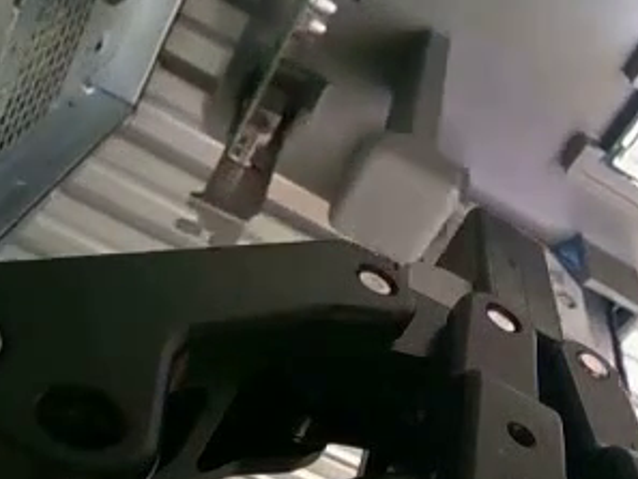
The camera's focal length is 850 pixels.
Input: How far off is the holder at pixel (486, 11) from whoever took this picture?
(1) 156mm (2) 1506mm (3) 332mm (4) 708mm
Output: (3)
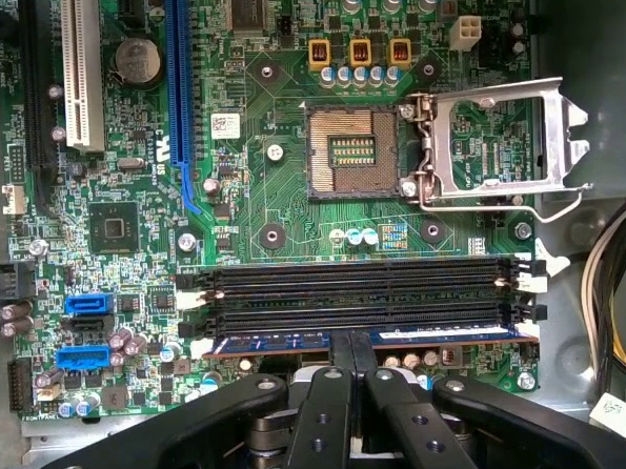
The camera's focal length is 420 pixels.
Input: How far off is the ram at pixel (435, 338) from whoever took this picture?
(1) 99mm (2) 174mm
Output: (2)
